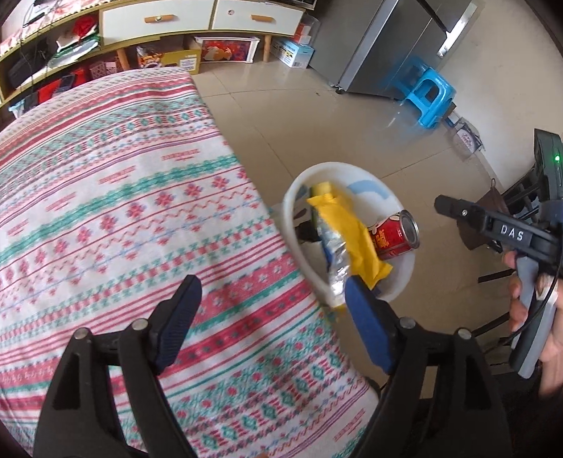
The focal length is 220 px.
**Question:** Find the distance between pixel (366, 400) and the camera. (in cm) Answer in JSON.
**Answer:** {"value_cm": 15.1}

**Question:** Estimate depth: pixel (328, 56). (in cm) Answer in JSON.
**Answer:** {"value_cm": 98.0}

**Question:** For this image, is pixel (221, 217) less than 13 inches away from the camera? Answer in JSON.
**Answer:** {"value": true}

